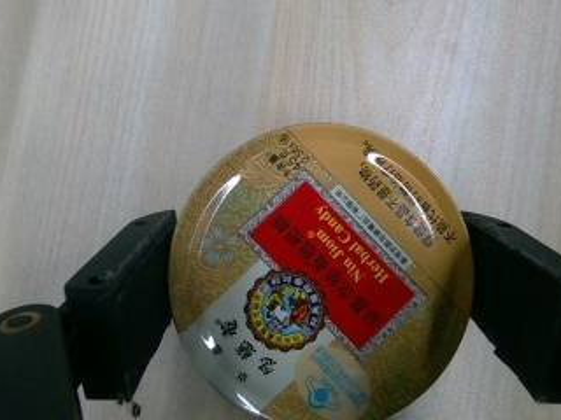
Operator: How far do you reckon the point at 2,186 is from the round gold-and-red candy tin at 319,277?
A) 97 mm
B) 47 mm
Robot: A) 97 mm
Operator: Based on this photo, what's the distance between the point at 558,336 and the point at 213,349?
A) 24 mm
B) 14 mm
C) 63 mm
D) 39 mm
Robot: C) 63 mm
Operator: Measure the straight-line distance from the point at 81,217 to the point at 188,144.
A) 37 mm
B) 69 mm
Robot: A) 37 mm
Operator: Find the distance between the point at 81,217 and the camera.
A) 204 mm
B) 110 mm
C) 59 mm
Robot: B) 110 mm
